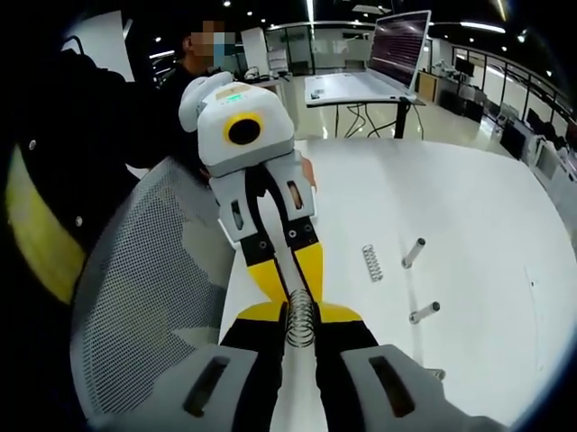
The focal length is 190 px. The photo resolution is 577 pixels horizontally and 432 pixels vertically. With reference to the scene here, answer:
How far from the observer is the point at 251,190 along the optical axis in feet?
0.54

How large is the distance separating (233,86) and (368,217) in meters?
0.27

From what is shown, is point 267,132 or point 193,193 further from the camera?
point 193,193

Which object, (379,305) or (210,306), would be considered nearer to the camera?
(379,305)

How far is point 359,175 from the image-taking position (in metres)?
0.37

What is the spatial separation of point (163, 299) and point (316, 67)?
602.6 cm

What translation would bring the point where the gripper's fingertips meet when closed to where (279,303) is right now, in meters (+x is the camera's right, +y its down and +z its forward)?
(-0.013, -0.011, -0.019)

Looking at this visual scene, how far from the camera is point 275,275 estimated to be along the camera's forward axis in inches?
5.17

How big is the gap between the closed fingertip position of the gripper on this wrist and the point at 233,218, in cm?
8.4

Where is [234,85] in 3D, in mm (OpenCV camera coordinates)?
(-46, -103, 114)

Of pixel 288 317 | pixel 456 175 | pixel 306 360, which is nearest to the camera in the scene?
pixel 288 317

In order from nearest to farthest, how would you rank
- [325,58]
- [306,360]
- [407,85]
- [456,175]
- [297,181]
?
[297,181]
[306,360]
[407,85]
[456,175]
[325,58]

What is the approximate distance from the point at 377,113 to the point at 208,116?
10.588 ft

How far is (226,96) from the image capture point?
0.10 metres

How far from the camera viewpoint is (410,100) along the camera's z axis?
12.01 inches

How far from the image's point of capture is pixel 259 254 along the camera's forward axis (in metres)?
0.14

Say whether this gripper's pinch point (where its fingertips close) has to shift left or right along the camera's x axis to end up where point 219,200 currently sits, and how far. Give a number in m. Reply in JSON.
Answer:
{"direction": "left", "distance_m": 0.067}

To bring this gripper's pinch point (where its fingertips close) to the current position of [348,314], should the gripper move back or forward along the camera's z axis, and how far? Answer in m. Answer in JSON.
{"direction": "back", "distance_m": 0.037}

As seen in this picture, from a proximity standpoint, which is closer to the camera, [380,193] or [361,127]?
[380,193]

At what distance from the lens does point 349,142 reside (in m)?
0.47

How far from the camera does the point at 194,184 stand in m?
0.26

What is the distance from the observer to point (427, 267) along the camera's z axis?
223mm

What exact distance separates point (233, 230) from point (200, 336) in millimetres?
197

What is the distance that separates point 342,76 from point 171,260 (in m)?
0.70

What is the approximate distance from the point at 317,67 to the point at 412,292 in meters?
5.97

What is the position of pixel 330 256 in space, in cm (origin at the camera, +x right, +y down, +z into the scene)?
(5.0, 5.4, 26.4)

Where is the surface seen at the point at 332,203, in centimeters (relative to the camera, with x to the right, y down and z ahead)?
(6.4, -2.7, 33.0)
